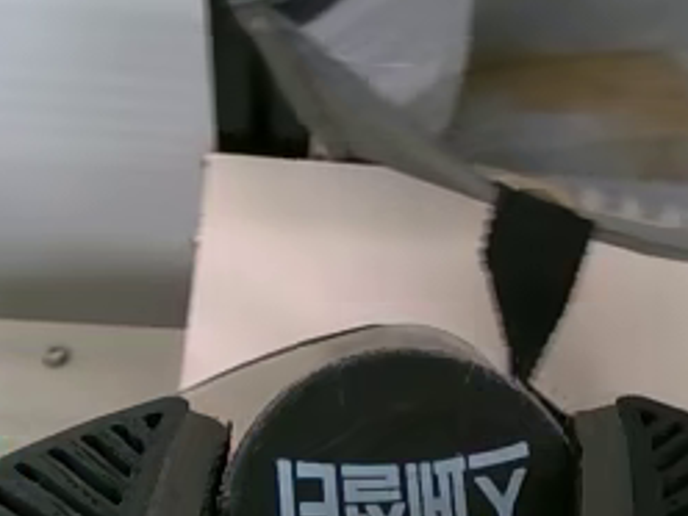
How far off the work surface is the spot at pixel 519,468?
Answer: ~26.7 cm
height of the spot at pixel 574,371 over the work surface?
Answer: ~0.0 cm
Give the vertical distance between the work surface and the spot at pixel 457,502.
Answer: ~26.7 cm
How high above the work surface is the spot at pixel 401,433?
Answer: ~26.9 cm
